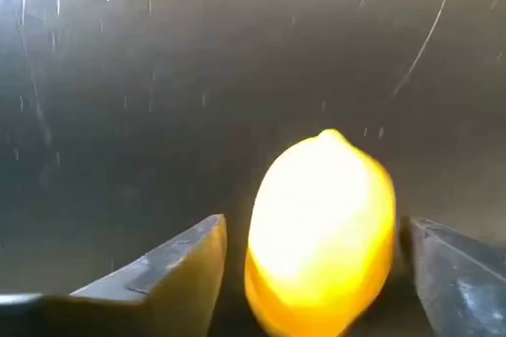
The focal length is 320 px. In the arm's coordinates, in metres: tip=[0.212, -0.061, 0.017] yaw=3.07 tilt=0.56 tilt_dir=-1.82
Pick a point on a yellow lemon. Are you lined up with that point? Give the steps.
Yellow lemon: pixel (319, 237)
Going straight down, the gripper lands at: (319, 226)
Offset right in the picture ≈ -0.003 m
Offset up in the picture ≈ -0.003 m
Picture right, in the arm's axes = (cos(yaw), sin(yaw)) = (cos(3.07), sin(3.07)) = (-0.997, 0.072)
Picture up, in the arm's axes = (-sin(yaw), cos(yaw)) = (-0.072, -0.997)
Move = offset right · picture right + offset up · picture up = -0.003 · (-0.997, 0.072) + (-0.003) · (-0.072, -0.997) = (0.003, 0.003) m
Goal = tip + move = (0.212, -0.061) + (0.003, 0.003) = (0.215, -0.058) m
Distance to move = √(0.003² + 0.003²) = 0.004 m
Lined up (within 0.02 m)? 0.004 < 0.02, so yes
